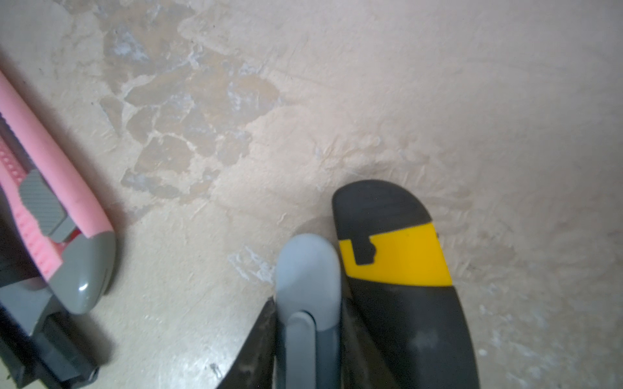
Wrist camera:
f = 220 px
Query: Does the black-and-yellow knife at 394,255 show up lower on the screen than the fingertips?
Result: no
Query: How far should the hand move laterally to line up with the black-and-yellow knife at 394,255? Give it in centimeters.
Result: 3.2cm right
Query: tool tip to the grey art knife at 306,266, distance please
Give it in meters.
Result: ~0.024m
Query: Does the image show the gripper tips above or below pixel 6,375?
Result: above
